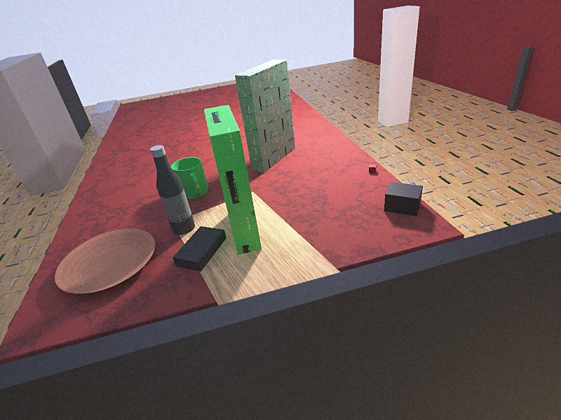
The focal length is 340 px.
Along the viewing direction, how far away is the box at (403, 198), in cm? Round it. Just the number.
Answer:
83
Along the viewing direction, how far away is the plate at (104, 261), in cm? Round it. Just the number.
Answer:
83
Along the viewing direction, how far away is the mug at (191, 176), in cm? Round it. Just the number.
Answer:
99
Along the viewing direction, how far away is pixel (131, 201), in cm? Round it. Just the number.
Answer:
107
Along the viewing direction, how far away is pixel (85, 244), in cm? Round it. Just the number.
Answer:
87
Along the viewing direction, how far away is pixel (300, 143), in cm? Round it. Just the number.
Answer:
130
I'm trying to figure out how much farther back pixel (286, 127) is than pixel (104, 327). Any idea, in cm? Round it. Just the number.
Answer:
51
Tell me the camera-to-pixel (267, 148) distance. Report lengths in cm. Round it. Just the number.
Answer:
111
